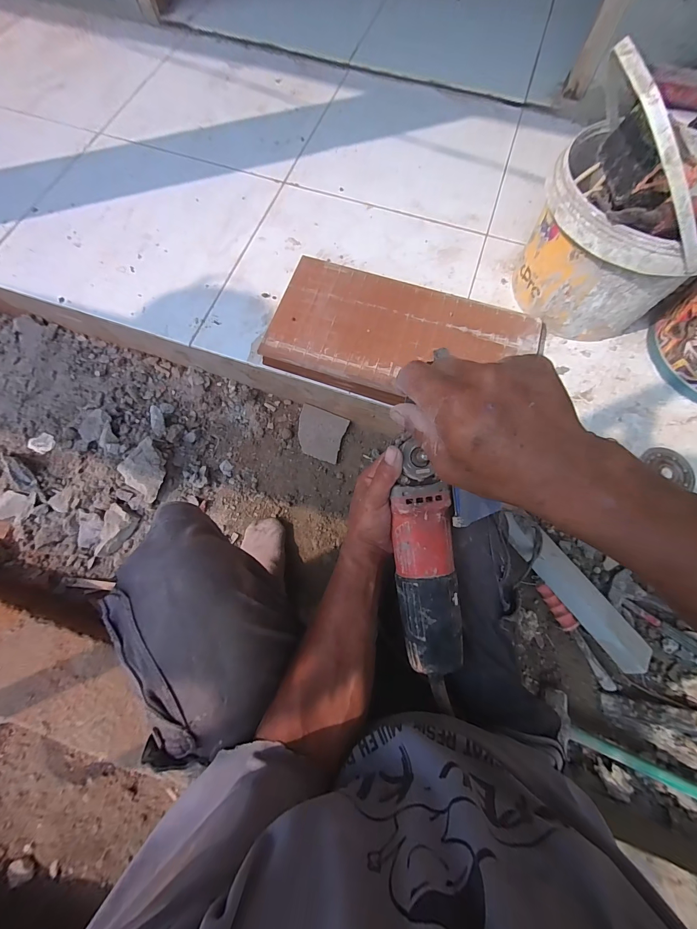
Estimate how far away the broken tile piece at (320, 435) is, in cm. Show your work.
Edge pixels: (299, 415), (346, 431)
True span across the view ≈ 11.1 cm
Apparent span = √((346 - 299)² + (431 - 415)²) = 50 px
Focal length ≈ 350 px
Distance = focal length × true span / apparent span = 350 × 11.1 / 50 = 77.7 cm
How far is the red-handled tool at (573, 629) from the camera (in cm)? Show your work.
Edge pixels: (541, 583), (614, 692)
True span across the view ≈ 24.2 cm
Apparent span = √((614 - 541)² + (692 - 583)²) = 131 px
Distance = focal length × true span / apparent span = 350 × 24.2 / 131 = 64.7 cm
